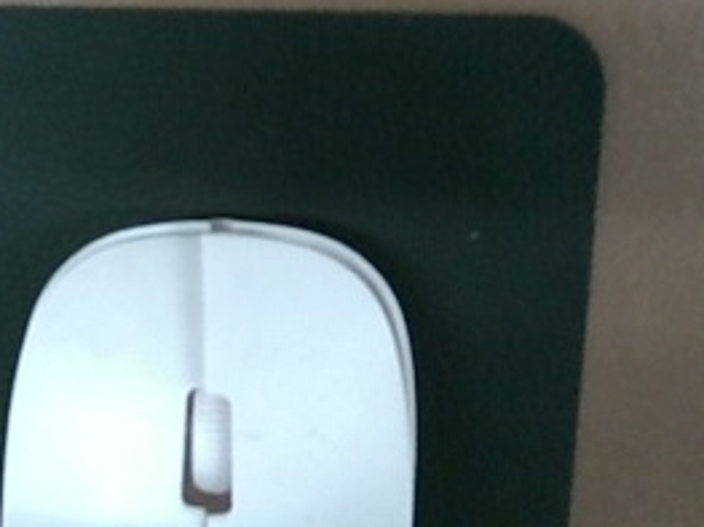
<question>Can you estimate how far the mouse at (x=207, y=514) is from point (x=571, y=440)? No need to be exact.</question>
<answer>0.06 metres</answer>
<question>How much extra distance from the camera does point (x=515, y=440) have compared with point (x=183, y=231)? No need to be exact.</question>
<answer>0.03 metres</answer>
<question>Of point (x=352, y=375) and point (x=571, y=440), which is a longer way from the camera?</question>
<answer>point (x=571, y=440)</answer>
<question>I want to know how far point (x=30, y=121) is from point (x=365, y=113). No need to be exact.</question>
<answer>0.05 metres</answer>
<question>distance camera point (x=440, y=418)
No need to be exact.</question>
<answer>0.17 metres</answer>
